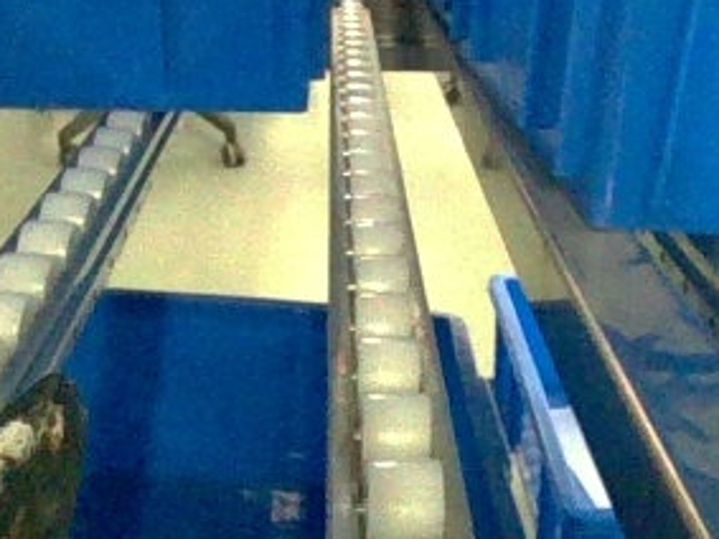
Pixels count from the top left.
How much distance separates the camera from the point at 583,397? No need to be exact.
Around 14 in.
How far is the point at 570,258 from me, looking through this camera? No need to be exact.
Around 15 in.
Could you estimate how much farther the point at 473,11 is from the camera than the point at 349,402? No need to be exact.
Around 10 in.
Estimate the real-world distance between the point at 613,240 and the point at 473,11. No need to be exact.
Around 10 in.
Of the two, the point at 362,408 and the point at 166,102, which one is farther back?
The point at 166,102.
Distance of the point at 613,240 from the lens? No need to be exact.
Around 16 in.
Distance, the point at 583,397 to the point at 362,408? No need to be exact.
Around 3 in.
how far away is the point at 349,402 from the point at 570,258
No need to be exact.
Around 4 in.
